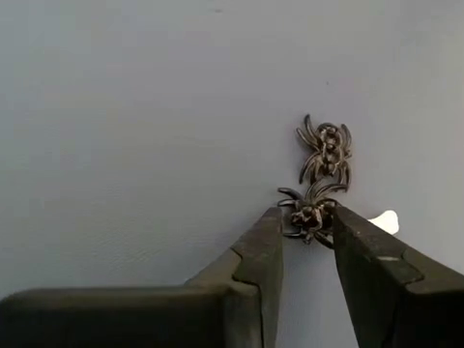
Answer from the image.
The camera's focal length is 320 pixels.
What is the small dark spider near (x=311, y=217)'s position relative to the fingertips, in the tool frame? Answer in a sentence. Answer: Seen from the gripper's frame, the fingertips reach the small dark spider near (x=311, y=217) by moving 2 millimetres to the right, 1 millimetre up and 4 millimetres forward.
